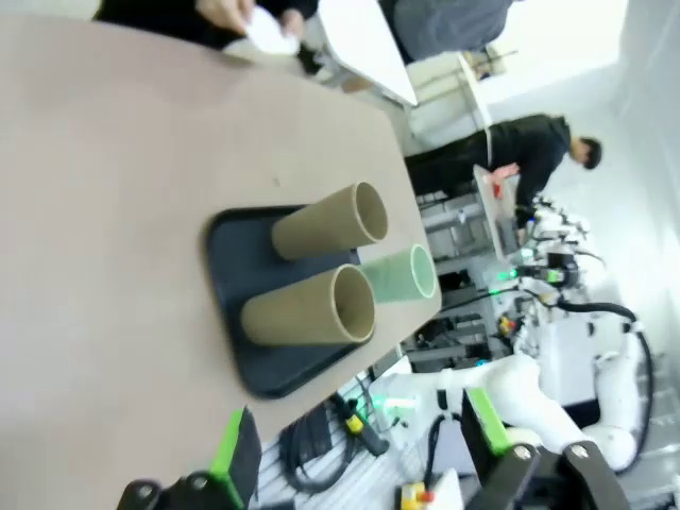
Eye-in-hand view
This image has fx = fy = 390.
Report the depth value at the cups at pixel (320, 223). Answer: 0.508 metres
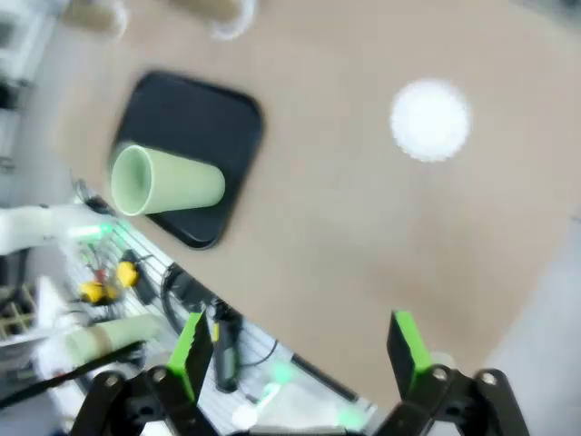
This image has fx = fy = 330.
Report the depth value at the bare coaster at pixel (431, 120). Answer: 0.369 metres
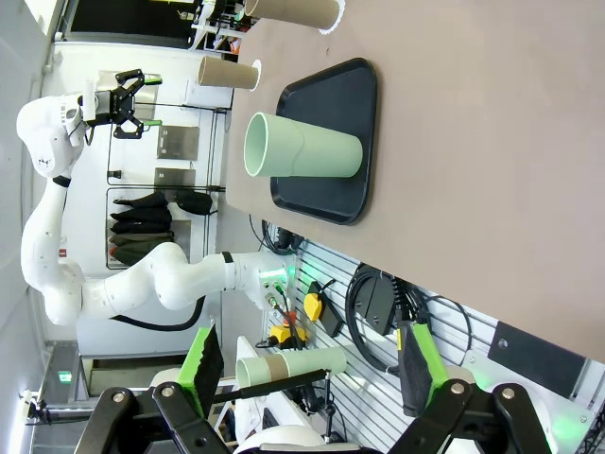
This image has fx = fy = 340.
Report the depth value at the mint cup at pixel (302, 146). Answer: 0.439 metres
